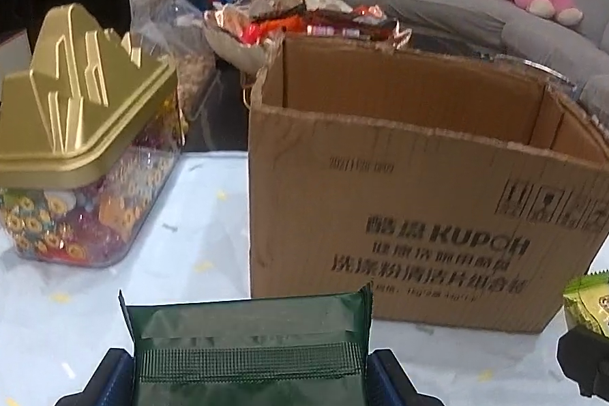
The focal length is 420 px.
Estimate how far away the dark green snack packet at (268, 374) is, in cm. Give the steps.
Real size ≈ 6.4 cm
Edges: (133, 380), (366, 370)
Size in the image = √((366 - 133)² + (380 - 370)²) = 233 px
Depth = focal length · real size / size in the image = 420 · 6.4 / 233 = 11.5 cm
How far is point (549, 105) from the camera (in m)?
0.262
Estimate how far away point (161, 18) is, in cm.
51.4
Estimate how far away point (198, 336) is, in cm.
11.4
